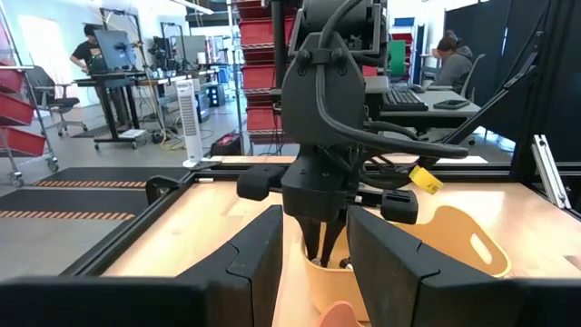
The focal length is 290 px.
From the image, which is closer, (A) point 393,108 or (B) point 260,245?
(B) point 260,245

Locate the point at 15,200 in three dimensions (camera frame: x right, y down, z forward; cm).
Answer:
(-241.1, 29.5, 253.4)

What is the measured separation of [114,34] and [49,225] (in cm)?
252.1

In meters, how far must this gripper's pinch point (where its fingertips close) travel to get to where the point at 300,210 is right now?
0.137

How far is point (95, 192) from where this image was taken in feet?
8.660

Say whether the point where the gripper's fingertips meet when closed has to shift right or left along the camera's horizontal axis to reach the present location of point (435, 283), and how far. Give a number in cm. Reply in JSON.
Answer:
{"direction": "right", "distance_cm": 1.7}

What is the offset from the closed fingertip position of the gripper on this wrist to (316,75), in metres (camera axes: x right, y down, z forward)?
(0.006, -0.080, 0.088)

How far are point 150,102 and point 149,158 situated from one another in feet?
5.005

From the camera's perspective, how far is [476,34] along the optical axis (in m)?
3.310

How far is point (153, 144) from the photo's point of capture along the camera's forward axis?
4.046 metres

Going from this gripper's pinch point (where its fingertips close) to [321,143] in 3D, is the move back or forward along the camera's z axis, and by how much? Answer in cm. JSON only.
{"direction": "forward", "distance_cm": 9.7}

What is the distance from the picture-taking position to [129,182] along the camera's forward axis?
284.2 centimetres

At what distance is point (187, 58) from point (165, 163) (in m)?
2.098

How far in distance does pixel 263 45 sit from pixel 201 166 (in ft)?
5.869

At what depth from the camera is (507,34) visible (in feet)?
9.692

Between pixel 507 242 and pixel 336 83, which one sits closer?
pixel 336 83

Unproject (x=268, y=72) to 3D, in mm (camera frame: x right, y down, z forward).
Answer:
(-198, -757, 2365)

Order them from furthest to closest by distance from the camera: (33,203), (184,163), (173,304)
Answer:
(184,163) > (33,203) > (173,304)

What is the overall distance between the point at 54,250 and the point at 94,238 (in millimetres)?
213

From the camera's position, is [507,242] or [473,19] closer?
[507,242]

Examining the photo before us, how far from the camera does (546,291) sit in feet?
0.115

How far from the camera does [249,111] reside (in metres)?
2.539

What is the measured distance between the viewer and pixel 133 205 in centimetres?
235.9

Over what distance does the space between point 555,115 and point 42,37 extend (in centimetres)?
523.3

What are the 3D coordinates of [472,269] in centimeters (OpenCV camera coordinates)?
(3.8, 2.2, 6.2)

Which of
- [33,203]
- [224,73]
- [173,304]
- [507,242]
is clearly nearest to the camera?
[173,304]

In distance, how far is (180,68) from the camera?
451.7 centimetres
